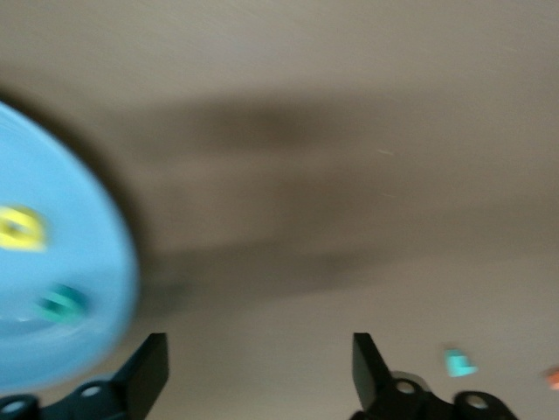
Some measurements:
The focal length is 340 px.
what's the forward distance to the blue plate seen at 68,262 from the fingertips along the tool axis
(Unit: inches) 1.9in
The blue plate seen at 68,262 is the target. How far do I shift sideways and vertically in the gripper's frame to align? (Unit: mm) left: 123mm, then up: 28mm
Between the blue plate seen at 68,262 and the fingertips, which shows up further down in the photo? the fingertips
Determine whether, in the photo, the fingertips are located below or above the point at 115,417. above
